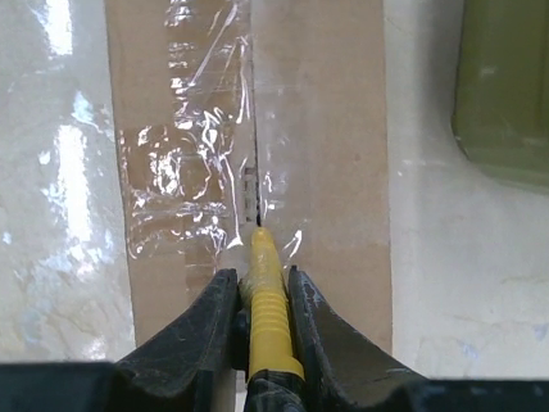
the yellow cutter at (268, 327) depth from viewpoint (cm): 10
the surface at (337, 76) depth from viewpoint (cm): 19
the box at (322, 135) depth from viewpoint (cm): 19
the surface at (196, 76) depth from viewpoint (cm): 18
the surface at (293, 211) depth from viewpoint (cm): 19
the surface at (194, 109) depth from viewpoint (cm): 18
